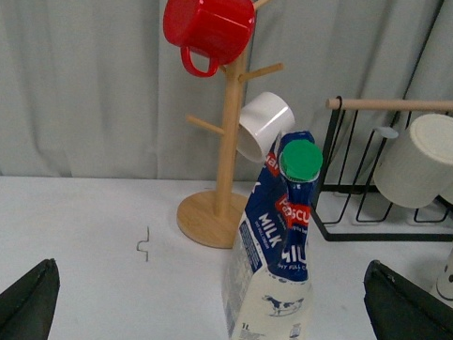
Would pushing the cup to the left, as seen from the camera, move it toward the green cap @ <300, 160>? No.
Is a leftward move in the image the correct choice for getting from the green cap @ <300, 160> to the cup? Yes.
